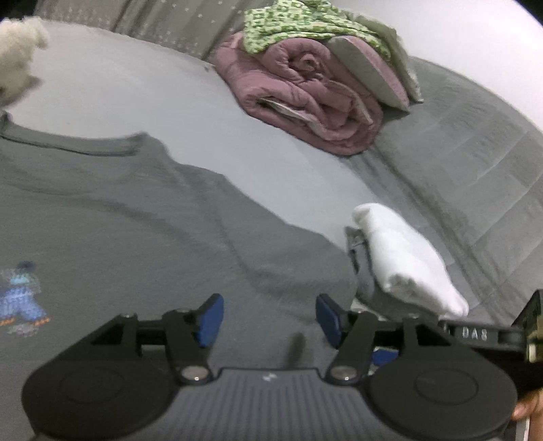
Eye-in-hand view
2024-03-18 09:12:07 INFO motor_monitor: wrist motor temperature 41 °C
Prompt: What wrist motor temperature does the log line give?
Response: The log line gives a wrist motor temperature of 41 °C.

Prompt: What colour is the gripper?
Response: The gripper is black.

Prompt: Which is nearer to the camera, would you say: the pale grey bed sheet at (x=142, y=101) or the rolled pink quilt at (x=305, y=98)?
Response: pale grey bed sheet

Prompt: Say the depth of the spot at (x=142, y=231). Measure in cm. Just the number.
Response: 17.6

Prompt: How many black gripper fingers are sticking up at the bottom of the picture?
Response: Two fingers

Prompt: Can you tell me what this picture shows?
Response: A black gripper is held over a soft grey surface spread with a darker grey cloth, with a bundled mauve-pink cloth, a green patterned cloth and a white item further back.

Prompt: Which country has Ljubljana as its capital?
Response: Ljubljana is the capital of Slovenia.

